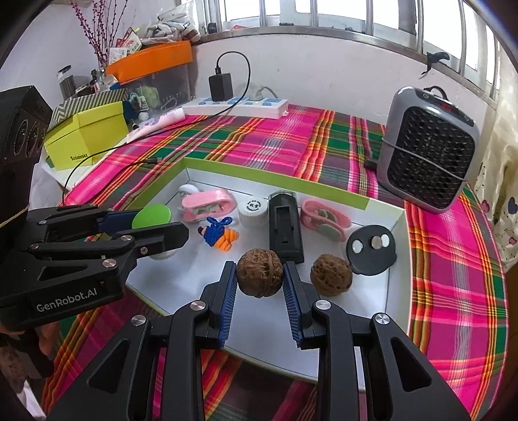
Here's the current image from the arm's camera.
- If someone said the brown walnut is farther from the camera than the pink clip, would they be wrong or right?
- wrong
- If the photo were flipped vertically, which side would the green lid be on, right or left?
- left
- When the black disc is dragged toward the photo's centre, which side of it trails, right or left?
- right
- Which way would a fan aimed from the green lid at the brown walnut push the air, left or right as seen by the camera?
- right
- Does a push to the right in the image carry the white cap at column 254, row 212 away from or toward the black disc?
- toward
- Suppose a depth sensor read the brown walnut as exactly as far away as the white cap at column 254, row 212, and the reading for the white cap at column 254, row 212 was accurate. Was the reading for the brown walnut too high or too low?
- too high
